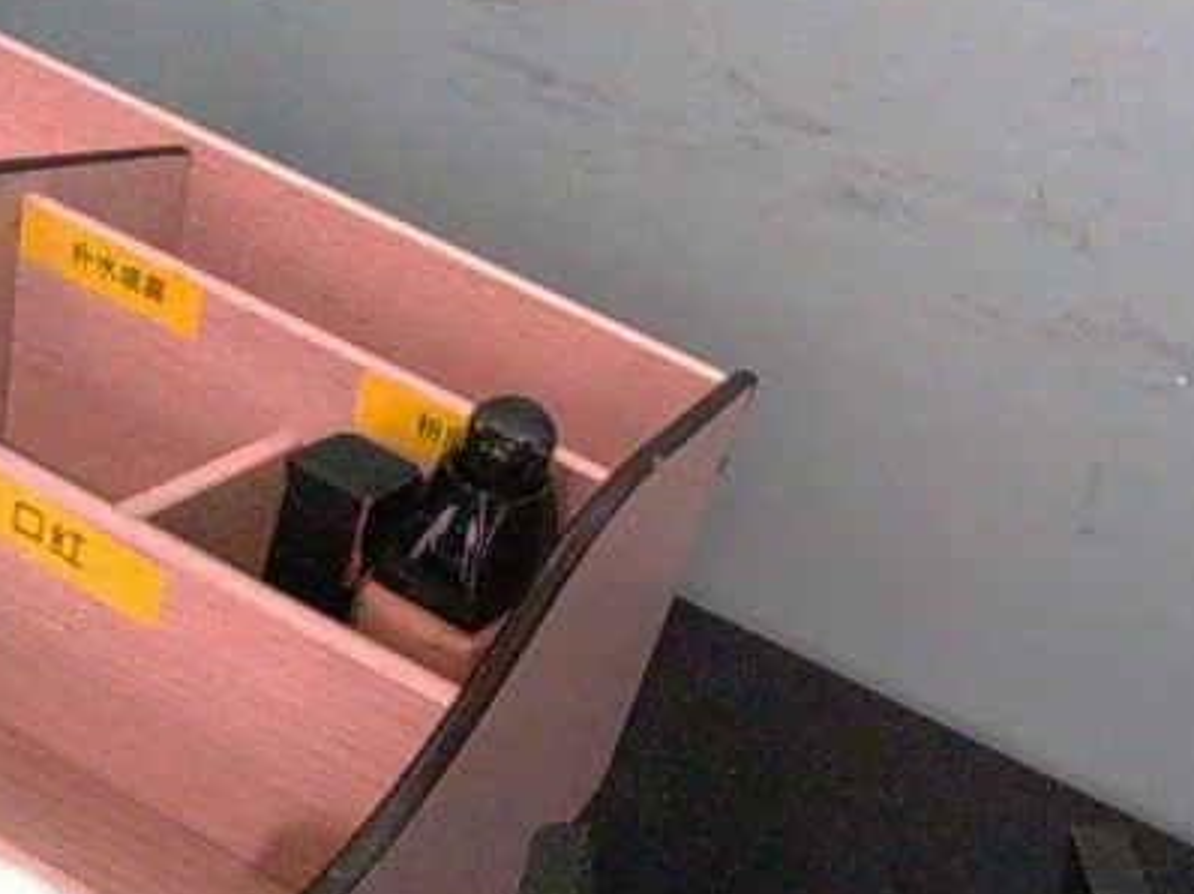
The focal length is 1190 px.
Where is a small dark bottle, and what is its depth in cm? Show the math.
Position in the image: (472, 544)
Opposite edges: (430, 607), (550, 420)
Apparent span = √((550 - 430)² + (607 - 420)²) = 222 px
Real span ≈ 4.1 cm
Distance = focal length × real span / apparent span = 1190 × 4.1 / 222 = 22.0 cm
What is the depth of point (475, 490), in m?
0.218
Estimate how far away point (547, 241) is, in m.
0.432
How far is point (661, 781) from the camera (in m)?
0.366
